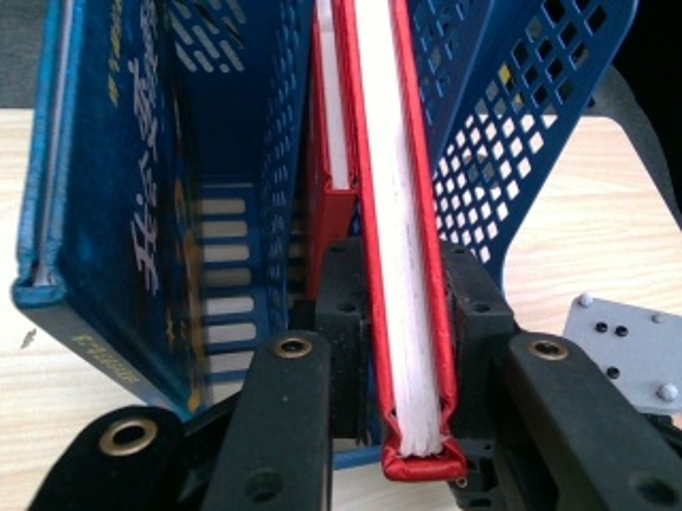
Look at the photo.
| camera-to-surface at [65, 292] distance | 79 mm |
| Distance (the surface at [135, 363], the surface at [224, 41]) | 243 mm |
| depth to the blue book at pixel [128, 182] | 134 mm |
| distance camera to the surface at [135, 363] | 123 mm |
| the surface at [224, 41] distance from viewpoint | 299 mm |
